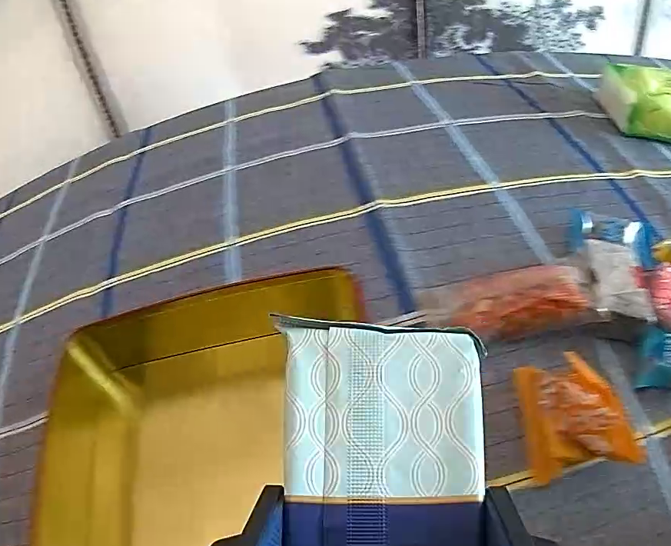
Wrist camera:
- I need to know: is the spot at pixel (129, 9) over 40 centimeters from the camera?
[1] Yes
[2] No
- 1
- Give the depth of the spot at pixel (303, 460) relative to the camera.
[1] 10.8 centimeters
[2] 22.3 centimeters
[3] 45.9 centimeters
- 1
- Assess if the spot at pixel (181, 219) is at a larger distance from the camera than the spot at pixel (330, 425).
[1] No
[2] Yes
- 2
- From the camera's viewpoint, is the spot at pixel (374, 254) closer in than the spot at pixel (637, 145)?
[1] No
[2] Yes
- 2
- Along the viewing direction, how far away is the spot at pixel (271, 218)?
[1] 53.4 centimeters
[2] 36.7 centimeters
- 2
